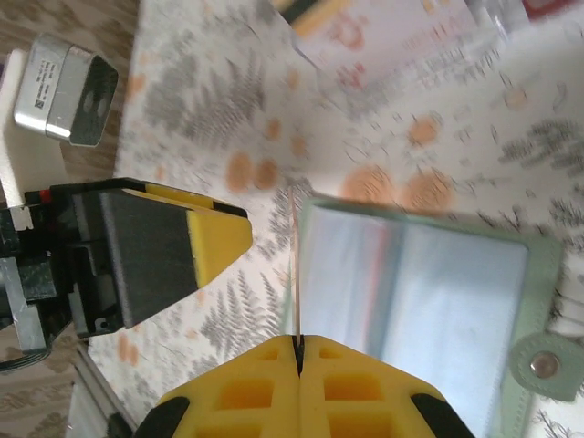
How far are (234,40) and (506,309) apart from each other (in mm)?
344

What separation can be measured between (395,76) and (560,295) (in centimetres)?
15.2

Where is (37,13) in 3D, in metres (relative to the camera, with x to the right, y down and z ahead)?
(-0.400, -0.320, 0.549)

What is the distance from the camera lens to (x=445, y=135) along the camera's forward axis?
19.8 cm

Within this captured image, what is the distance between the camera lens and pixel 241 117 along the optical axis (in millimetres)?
344

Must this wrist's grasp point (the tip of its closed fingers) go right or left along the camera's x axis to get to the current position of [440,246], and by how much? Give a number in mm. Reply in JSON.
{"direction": "right", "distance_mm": 74}

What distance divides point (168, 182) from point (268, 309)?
238 mm

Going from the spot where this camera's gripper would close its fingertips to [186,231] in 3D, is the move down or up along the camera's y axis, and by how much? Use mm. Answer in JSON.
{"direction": "up", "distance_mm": 30}

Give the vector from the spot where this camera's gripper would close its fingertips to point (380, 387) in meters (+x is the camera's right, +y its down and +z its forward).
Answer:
(0.015, -0.003, -0.025)

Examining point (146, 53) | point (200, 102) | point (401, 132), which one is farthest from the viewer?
point (146, 53)

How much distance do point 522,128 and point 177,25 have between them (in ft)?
1.509

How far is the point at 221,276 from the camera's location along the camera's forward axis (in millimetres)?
339

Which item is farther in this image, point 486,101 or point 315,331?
point 315,331

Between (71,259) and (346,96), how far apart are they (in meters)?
0.197

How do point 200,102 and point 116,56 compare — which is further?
point 116,56

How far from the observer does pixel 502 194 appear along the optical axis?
0.175m

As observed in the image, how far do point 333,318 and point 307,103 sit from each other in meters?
0.164

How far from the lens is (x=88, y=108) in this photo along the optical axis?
0.557ft

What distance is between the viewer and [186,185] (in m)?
0.408

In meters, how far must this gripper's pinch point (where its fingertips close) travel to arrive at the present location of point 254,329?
0.215

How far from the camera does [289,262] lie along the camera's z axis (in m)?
0.275

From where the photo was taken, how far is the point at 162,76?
0.490m

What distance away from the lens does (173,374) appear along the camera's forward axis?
38.5 cm

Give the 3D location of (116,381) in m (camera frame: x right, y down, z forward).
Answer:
(-0.252, 0.230, 0.498)

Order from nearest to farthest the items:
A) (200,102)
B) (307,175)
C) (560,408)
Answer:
1. (560,408)
2. (307,175)
3. (200,102)

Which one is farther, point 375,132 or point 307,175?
point 307,175

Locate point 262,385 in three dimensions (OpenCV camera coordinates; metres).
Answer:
(-0.006, 0.033, 0.070)
